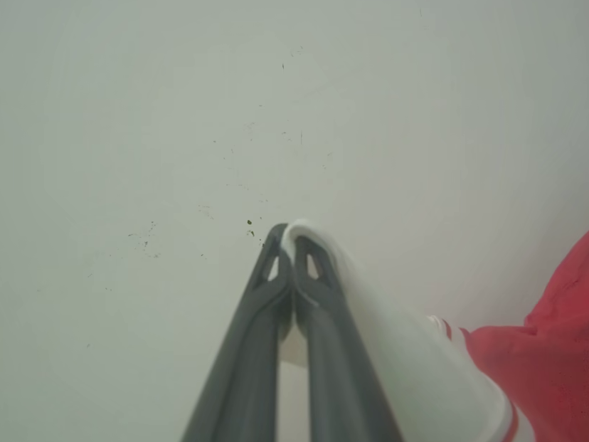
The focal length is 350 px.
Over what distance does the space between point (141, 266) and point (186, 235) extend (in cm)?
5.2

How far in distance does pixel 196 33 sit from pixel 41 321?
12.62 inches

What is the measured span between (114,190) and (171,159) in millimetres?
62

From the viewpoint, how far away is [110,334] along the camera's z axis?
13.71 inches

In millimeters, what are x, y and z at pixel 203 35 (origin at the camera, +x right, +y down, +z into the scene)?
(-91, -188, 348)

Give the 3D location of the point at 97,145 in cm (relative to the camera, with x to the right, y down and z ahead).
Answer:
(-19.2, -7.4, 34.3)

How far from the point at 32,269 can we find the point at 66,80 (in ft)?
0.61

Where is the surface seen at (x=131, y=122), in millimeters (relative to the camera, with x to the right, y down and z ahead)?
(-160, -97, 345)

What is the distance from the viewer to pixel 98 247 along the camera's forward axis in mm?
347

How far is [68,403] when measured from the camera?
1.111ft

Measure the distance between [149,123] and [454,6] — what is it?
352 mm

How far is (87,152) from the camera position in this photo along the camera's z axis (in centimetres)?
34.2

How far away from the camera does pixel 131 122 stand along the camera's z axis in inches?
13.59

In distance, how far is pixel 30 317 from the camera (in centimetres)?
34.0

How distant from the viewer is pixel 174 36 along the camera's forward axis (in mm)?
345

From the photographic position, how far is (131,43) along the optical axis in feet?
1.12

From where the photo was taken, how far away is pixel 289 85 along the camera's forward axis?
360 mm

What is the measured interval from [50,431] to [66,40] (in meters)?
0.38
